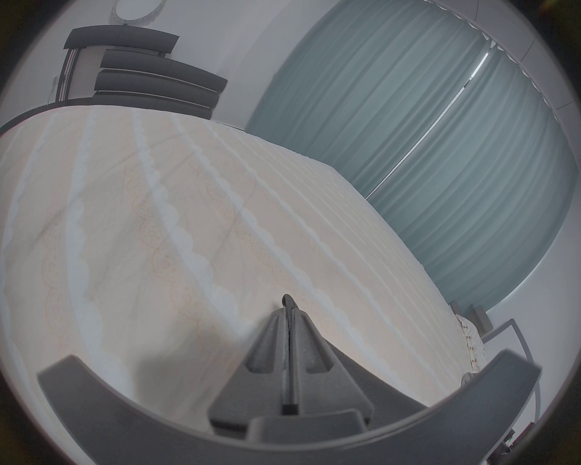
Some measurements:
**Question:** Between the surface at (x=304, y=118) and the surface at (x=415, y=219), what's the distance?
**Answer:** 54.2 inches

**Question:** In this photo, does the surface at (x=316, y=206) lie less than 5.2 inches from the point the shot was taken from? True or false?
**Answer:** false

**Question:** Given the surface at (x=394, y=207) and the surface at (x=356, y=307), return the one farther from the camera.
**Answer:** the surface at (x=394, y=207)

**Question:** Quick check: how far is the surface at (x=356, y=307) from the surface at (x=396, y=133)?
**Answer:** 55.3 inches

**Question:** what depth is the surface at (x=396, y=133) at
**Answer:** 37.8 inches

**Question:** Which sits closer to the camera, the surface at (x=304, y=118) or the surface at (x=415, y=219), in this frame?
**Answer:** the surface at (x=415, y=219)

